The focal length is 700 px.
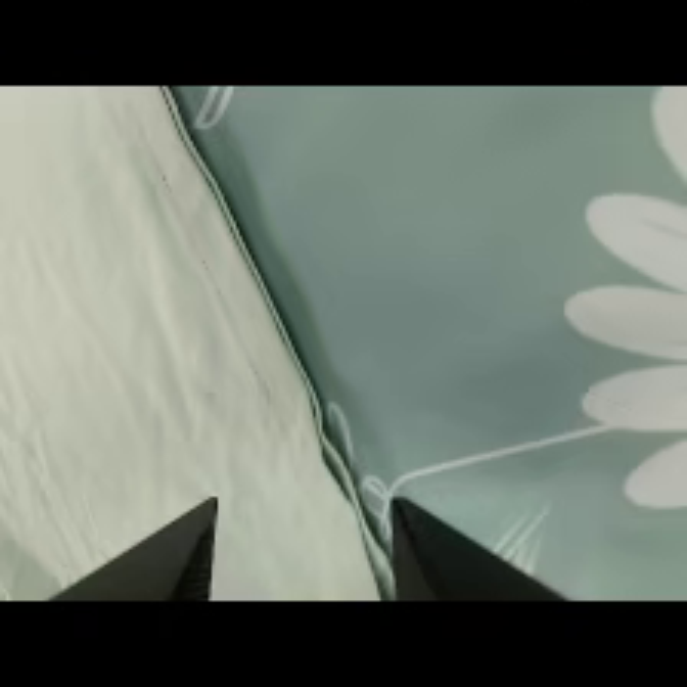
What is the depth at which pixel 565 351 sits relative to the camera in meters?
0.170

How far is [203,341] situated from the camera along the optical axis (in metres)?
0.256

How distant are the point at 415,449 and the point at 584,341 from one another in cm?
6.3

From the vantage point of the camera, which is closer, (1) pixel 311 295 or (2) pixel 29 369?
(1) pixel 311 295

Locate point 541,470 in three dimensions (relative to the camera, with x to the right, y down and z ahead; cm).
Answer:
(6.4, 2.4, 18.6)

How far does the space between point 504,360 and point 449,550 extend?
0.053 meters

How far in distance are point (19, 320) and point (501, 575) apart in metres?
0.266

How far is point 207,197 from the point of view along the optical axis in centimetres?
22.7

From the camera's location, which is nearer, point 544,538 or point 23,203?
point 544,538

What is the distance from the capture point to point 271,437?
0.824 feet

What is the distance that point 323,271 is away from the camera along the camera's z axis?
8.18 inches

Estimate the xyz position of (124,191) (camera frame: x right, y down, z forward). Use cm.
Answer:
(-6.2, -6.8, 25.2)

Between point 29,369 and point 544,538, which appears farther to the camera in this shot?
point 29,369

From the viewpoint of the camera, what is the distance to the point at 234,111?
8.13 inches

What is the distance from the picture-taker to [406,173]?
0.177 m

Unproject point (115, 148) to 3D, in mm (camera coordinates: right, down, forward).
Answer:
(-64, -82, 247)

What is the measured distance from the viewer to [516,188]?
0.528 ft

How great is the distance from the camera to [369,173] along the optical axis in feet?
0.603

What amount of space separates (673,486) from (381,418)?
0.081 metres

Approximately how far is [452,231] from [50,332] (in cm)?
21.0

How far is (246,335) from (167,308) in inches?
1.57
